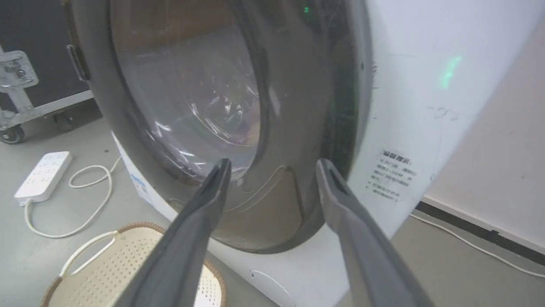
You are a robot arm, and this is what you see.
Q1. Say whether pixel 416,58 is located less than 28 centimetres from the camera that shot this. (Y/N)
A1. Y

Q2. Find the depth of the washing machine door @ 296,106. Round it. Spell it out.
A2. sixteen centimetres

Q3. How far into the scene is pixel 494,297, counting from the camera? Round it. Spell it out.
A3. fifty-five centimetres

